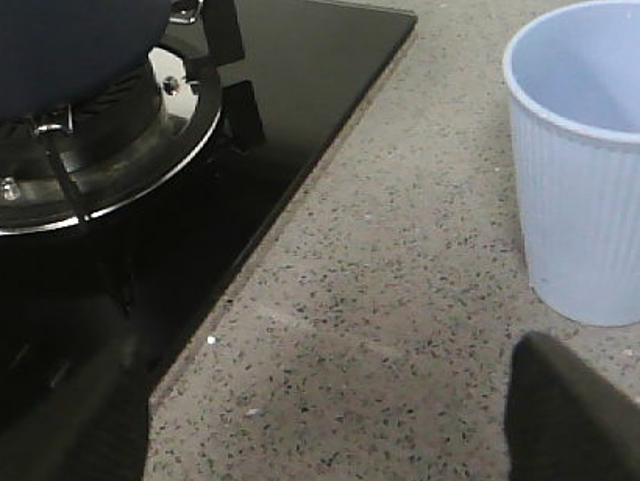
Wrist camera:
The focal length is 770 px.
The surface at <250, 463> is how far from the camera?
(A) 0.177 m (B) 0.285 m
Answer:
B
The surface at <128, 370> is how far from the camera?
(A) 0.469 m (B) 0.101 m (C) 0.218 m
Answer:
B
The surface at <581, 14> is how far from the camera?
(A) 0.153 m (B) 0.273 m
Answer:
B
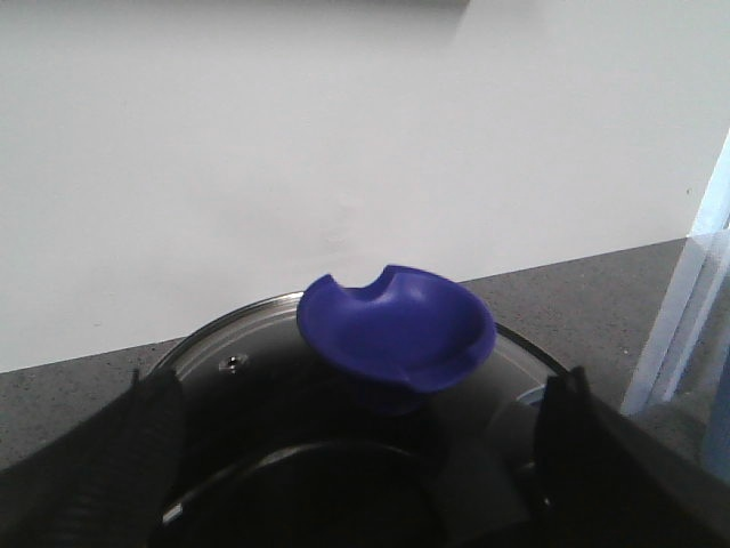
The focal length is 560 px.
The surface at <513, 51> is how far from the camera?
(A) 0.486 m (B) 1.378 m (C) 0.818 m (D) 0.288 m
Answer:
A
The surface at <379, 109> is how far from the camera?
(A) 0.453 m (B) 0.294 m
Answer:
A
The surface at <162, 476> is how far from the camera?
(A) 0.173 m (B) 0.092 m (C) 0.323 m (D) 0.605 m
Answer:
B
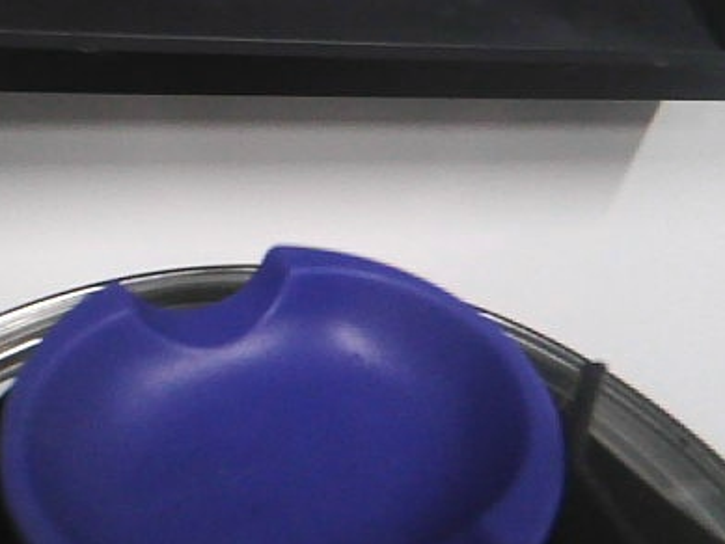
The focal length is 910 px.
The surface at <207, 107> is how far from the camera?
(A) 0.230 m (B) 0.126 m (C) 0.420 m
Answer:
C
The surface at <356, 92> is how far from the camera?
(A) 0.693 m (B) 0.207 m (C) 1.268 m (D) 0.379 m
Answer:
D
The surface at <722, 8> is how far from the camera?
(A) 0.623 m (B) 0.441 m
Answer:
B
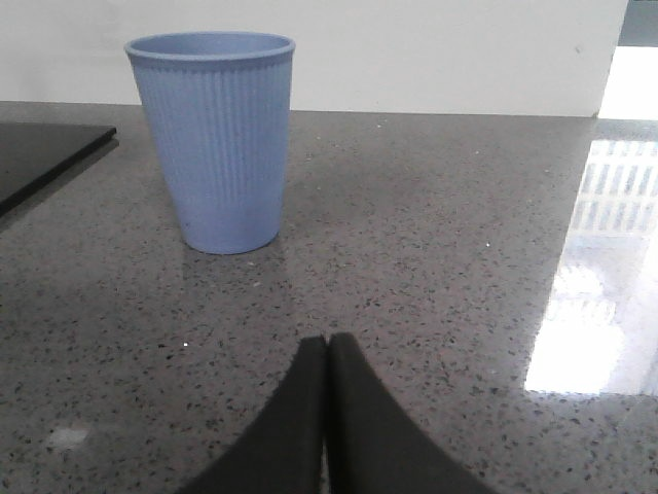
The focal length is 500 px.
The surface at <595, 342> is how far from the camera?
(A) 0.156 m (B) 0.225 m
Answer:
B
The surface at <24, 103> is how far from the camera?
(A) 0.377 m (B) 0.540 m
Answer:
B
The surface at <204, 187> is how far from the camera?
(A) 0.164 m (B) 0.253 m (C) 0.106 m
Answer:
B
